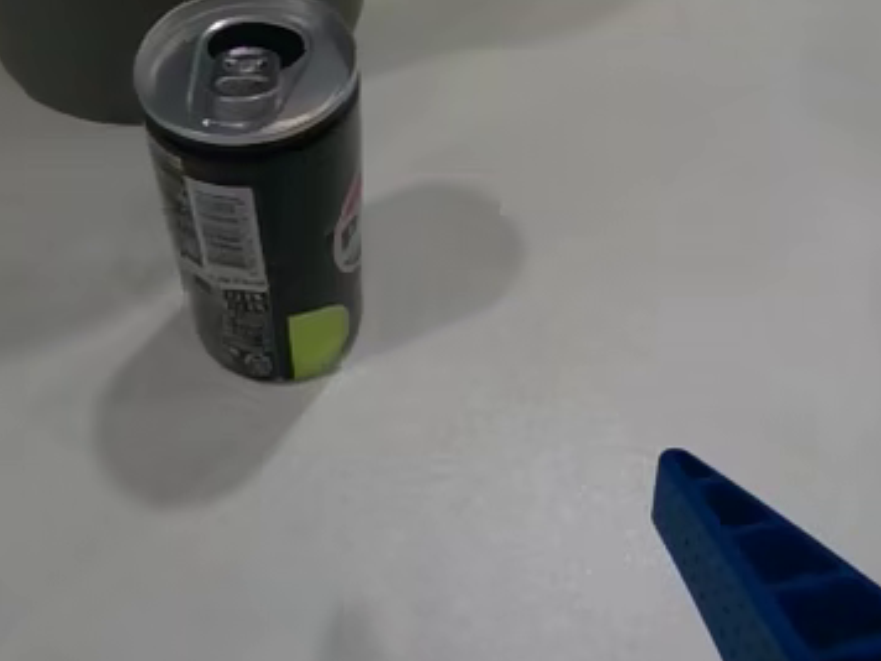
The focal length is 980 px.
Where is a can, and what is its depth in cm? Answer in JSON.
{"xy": [253, 127], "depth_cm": 21.2}
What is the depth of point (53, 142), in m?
0.354
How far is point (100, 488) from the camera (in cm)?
26.7
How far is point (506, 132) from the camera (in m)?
0.344
